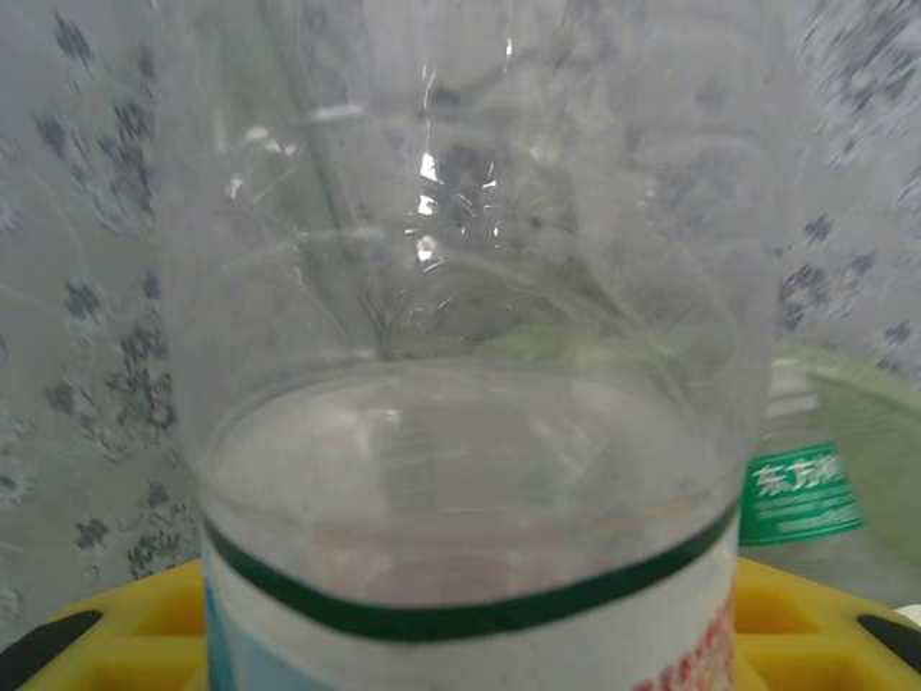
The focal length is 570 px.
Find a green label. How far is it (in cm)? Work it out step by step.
Pixel: (797, 495)
Endpoints: (741, 506), (849, 485)
Size in the image = √((849 - 741)² + (506 - 485)²) = 110 px
Real size ≈ 3.4 cm
Depth = focal length · real size / size in the image = 570 · 3.4 / 110 = 17.6 cm
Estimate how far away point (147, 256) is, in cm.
22.2
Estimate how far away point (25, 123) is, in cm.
17.2
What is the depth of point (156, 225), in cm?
22.4
